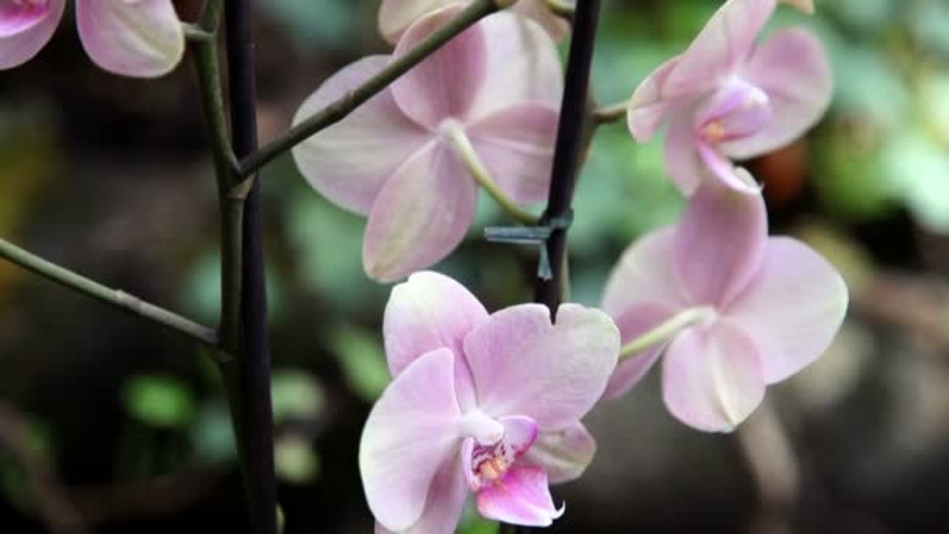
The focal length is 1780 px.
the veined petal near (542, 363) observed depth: 50.9 cm
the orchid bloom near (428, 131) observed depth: 56.4 cm
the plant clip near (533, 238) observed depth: 52.9 cm
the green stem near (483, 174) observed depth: 55.4 cm
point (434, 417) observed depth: 50.9 cm
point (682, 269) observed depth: 59.7 cm
